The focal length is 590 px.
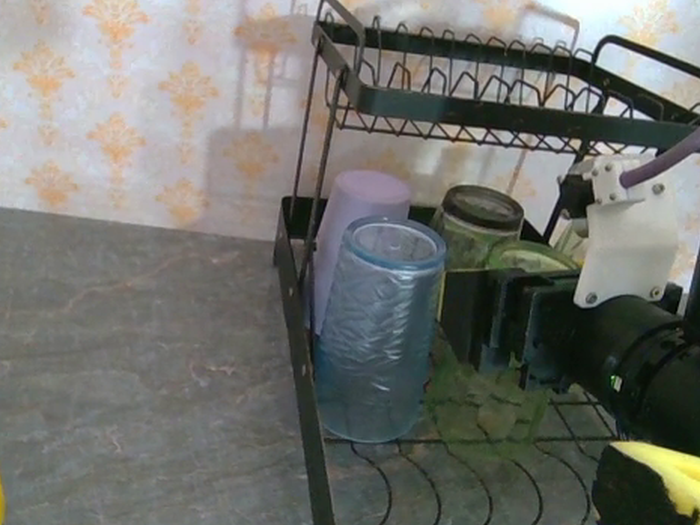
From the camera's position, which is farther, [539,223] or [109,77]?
[539,223]

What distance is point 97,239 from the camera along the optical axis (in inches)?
23.80

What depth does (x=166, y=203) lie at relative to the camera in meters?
0.64

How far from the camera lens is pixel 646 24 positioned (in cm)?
58.1

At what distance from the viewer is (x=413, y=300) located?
0.36 metres

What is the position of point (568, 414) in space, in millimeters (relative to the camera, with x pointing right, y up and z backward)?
(173, -122, -490)

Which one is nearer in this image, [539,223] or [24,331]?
[24,331]

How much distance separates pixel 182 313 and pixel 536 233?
0.38 m

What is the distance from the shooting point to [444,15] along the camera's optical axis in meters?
0.56

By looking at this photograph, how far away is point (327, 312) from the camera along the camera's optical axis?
0.41m

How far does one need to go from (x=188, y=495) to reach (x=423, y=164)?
0.41 meters

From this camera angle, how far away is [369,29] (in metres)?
0.54

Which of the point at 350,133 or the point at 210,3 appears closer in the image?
the point at 210,3

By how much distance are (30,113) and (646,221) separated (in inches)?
22.05

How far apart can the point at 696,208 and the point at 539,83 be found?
0.806ft

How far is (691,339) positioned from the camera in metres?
0.26

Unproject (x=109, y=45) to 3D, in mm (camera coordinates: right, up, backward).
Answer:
(-232, 210, -549)

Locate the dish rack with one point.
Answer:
[306, 331]
